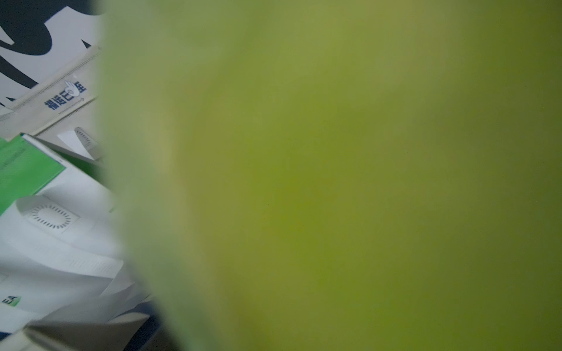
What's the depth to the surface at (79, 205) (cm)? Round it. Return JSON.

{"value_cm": 18}

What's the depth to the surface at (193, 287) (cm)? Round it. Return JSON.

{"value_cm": 9}

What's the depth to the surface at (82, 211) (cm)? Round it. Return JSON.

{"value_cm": 18}

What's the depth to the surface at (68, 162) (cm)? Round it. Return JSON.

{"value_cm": 17}

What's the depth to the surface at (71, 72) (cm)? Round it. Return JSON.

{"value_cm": 21}

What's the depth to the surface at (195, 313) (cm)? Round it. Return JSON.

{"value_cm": 7}

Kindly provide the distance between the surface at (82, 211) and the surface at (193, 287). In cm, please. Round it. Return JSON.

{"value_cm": 17}

